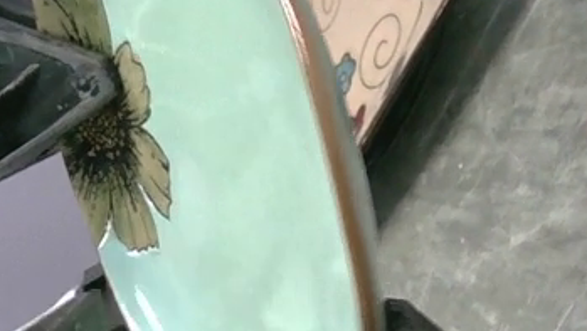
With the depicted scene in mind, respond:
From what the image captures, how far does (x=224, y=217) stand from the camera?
0.201 m

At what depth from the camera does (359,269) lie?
0.400 ft

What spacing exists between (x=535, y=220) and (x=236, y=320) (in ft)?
0.602

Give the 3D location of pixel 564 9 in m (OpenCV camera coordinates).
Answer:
(0.131, -0.075, 0.366)

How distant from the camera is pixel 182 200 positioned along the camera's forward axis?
0.225 m

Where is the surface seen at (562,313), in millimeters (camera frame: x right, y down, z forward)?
(114, 63, 309)

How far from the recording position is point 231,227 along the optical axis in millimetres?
199

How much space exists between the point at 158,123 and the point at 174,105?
0.016 meters

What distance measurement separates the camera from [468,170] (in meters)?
0.399

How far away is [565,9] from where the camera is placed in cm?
36.6

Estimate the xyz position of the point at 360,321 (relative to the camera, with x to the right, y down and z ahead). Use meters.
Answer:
(0.011, 0.027, 0.124)

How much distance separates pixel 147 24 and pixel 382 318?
0.396 ft

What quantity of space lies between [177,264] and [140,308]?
3.8 cm

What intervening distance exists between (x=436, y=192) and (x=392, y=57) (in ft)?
0.288

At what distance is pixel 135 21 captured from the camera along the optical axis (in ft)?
0.713

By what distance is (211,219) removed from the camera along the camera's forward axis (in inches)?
8.31

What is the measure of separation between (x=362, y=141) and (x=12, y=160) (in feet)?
0.729

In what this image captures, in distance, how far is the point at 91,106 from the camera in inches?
9.89
